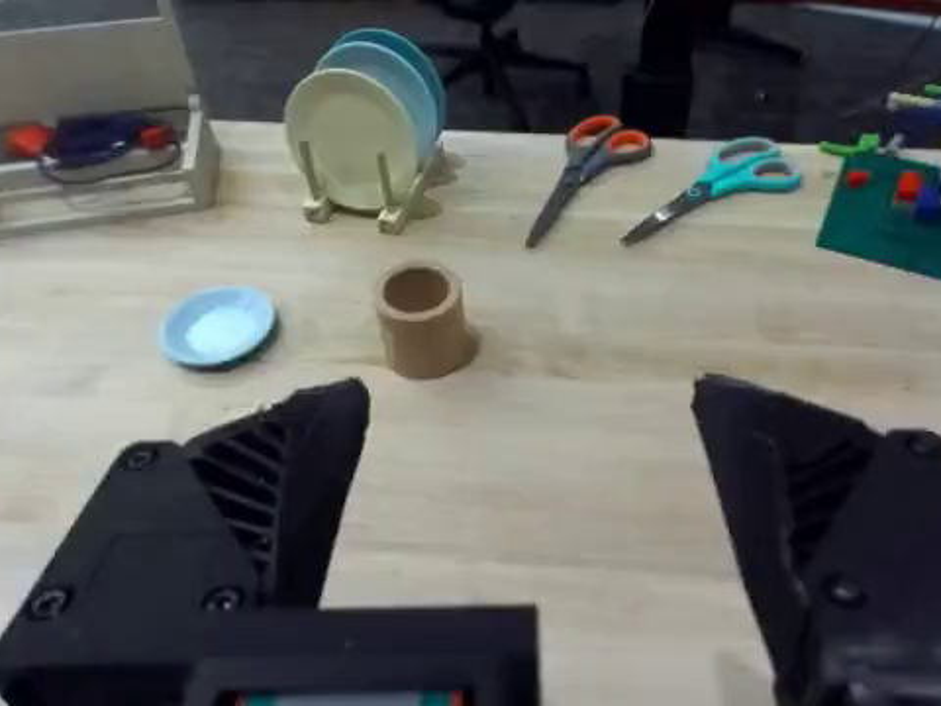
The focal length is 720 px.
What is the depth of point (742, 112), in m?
2.36
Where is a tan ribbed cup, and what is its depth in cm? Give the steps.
Location: (420, 302)
Endpoints: (413, 263), (437, 375)
Apparent span = √((437 − 413)² + (375 − 263)²) = 115 px
Physical span ≈ 7.7 cm
Depth = focal length × physical span ÷ apparent span = 720 × 7.7 ÷ 115 = 48.2 cm
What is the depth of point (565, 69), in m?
2.53
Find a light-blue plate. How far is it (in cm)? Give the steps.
Location: (218, 324)
Endpoints: (160, 333), (275, 321)
Apparent span = √((275 − 160)² + (333 − 321)²) = 116 px
Physical span ≈ 8.0 cm
Depth = focal length × physical span ÷ apparent span = 720 × 8.0 ÷ 116 = 49.7 cm
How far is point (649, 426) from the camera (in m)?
0.47
